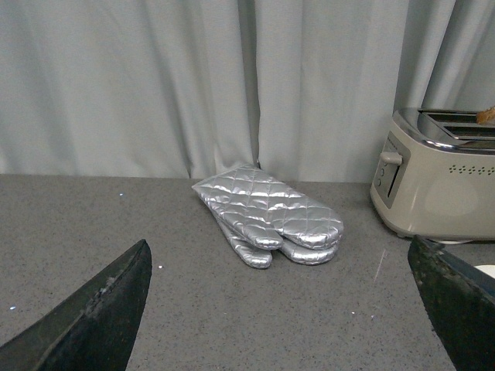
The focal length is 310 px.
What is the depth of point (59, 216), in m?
0.559
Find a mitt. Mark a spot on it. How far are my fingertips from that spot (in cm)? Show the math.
Where the fingertips would meet: pixel (278, 246), depth ≈ 10.2 cm
Mitt: pixel (267, 212), depth ≈ 53.9 cm
Ahead = object depth - fingertip depth = 53.9 - 10.2 = 43.7 cm
Right of the fingertips ≈ 2.6 cm
Down from the fingertips ≈ 2.1 cm
Distance = sqrt(ahead^2 + right^2 + down^2) = sqrt(43.7^2 + 2.6^2 + 2.1^2) = 43.8 cm
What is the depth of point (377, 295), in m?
0.432
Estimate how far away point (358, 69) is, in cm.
54.9
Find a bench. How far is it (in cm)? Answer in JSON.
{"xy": [231, 308], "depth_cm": 40.7}
